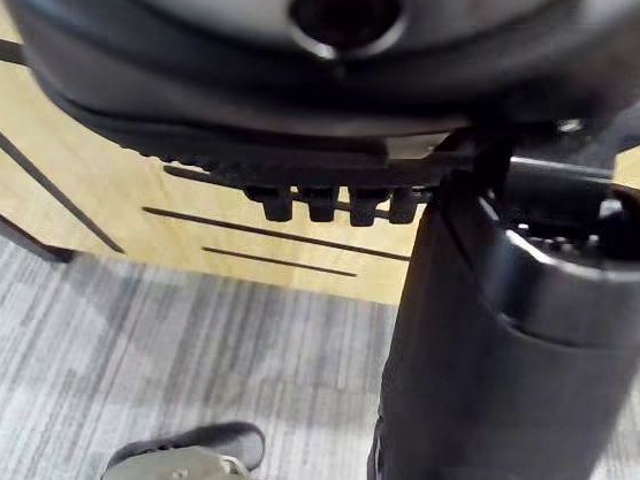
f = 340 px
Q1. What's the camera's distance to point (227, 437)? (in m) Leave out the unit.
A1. 0.553

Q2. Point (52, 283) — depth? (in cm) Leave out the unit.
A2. 61.0

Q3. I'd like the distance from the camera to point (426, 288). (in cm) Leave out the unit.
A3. 6.0

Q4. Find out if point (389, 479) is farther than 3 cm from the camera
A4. Yes.

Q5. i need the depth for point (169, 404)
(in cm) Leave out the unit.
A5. 56.8

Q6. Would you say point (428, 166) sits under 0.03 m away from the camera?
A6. No.

